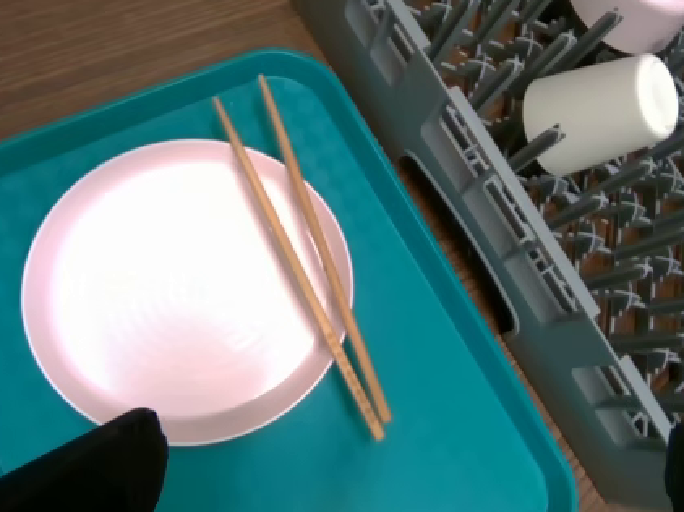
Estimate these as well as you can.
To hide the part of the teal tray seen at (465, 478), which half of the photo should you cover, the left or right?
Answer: right
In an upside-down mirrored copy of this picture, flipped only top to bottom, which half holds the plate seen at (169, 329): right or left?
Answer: left
